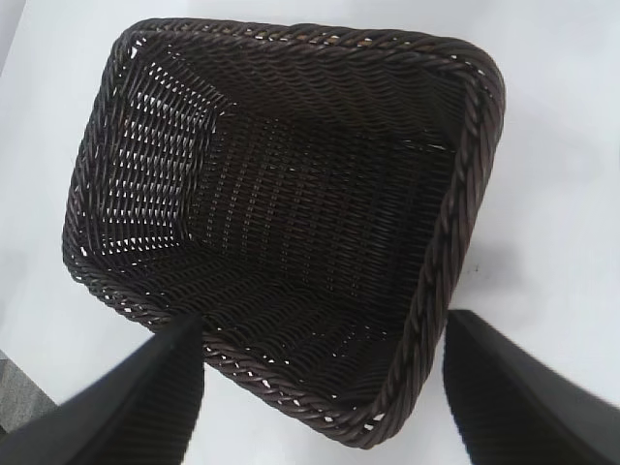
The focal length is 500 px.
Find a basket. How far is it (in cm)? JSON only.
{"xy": [278, 181], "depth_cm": 38.0}
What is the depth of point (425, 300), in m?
0.202
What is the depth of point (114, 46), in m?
0.377
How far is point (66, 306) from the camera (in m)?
0.515
